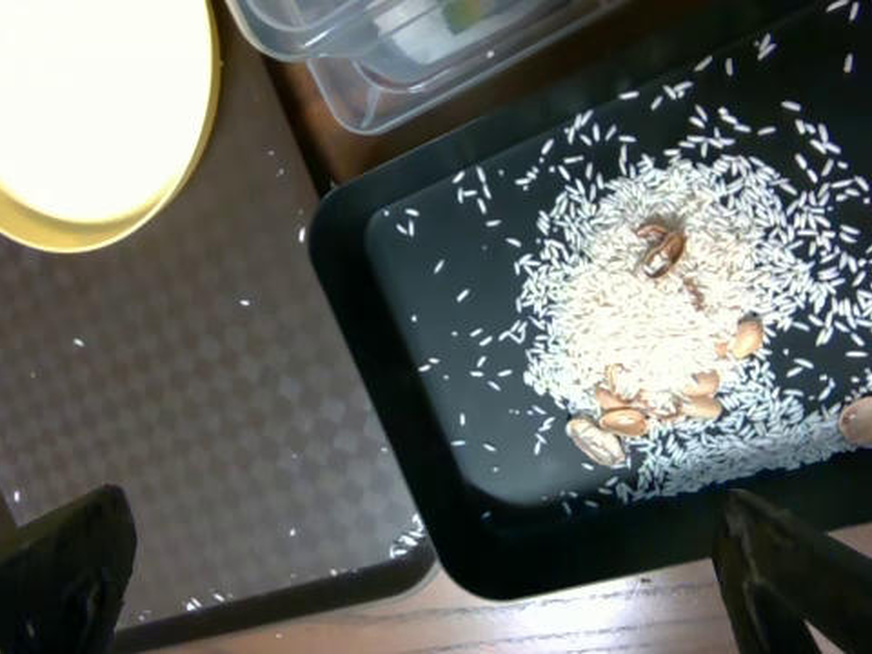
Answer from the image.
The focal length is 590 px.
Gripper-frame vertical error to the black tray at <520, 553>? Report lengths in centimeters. 14.0 down
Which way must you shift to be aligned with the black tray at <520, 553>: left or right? right
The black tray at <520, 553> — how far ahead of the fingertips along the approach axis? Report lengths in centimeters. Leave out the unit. 13.4
